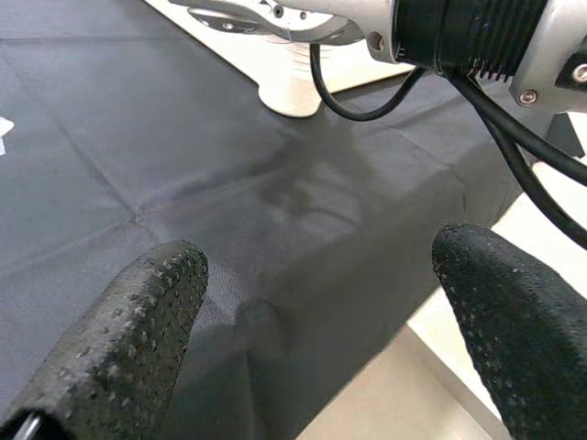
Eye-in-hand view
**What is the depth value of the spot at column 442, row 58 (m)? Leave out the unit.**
0.142

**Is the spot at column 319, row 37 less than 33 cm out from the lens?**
yes

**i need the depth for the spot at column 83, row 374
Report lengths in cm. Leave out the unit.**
5.6

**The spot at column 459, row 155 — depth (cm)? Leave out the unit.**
32.9

